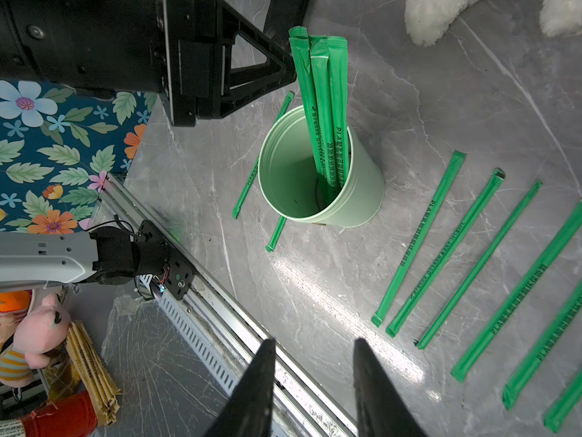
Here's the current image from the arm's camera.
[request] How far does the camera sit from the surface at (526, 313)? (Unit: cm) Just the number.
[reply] 25.5
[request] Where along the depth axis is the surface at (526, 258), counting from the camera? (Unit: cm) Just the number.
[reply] 25.8
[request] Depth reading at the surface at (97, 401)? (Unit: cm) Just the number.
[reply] 58.7
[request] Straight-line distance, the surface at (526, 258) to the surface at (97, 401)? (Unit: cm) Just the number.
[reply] 83.9
